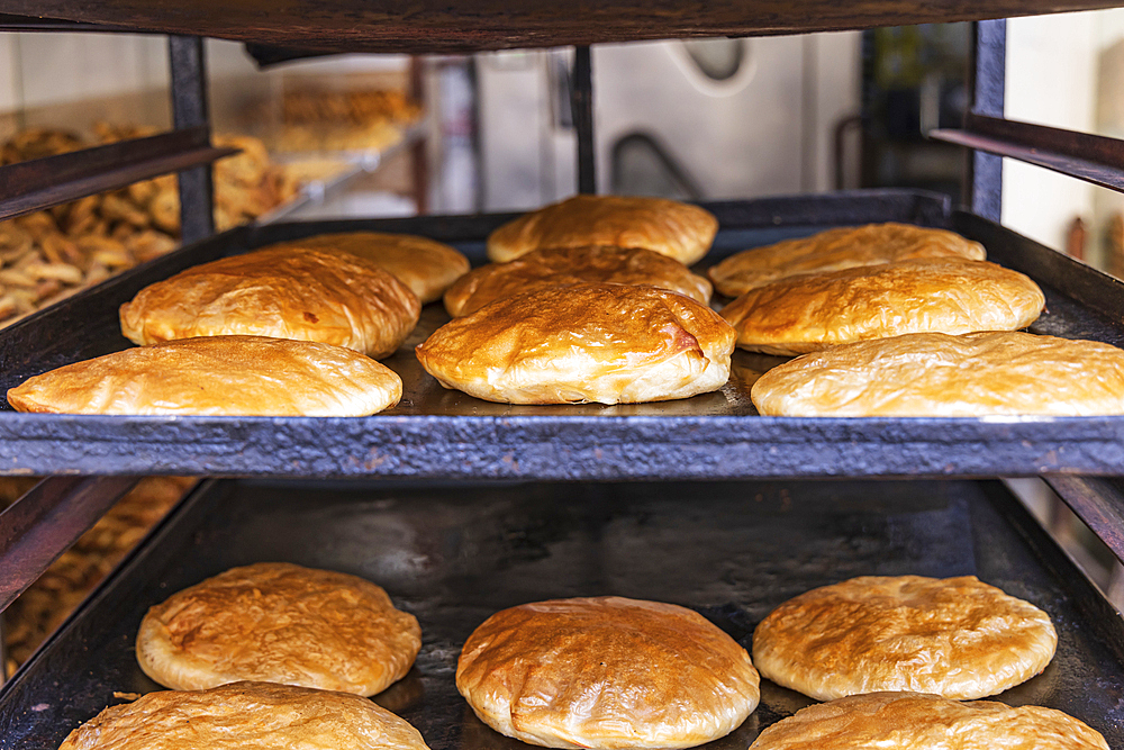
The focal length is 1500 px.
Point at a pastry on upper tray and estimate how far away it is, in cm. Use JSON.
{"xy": [217, 380], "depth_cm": 69.2}
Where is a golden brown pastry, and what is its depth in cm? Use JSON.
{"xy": [583, 346], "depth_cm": 72.8}
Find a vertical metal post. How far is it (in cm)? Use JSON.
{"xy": [192, 117], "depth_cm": 106.1}
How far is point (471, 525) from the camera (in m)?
1.02
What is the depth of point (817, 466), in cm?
63.5
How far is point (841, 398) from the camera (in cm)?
69.0
